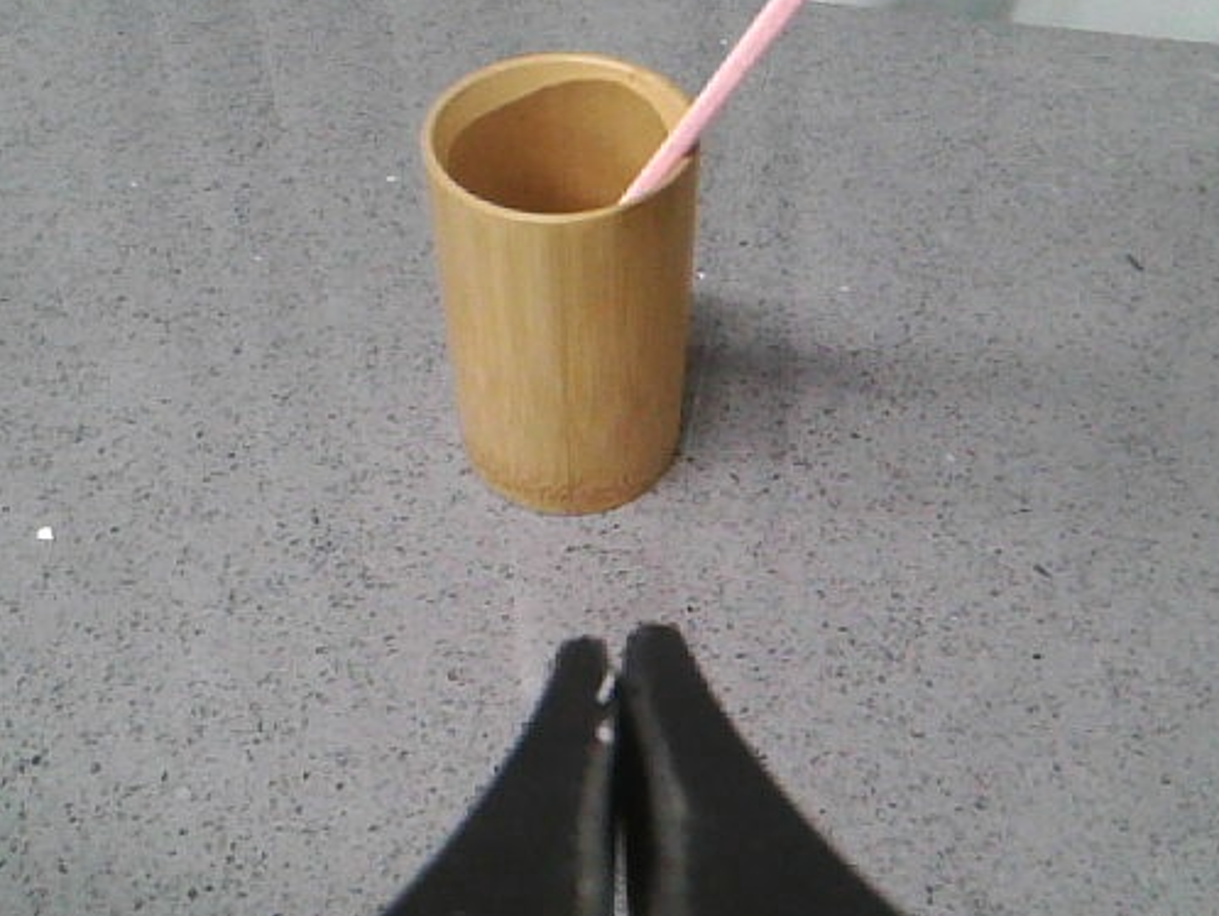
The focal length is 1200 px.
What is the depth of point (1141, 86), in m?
0.601
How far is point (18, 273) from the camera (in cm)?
49.2
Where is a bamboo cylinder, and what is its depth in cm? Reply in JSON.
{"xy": [564, 282], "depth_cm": 32.9}
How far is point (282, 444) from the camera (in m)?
0.431
